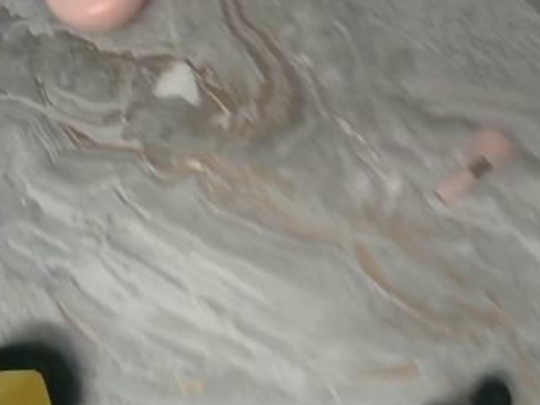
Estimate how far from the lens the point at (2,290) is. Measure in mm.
286mm

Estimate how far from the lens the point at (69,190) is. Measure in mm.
280mm

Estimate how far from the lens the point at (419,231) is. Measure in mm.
233mm

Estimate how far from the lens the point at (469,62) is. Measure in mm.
232mm

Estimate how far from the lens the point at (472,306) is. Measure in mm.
226mm

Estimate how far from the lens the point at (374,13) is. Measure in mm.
245mm

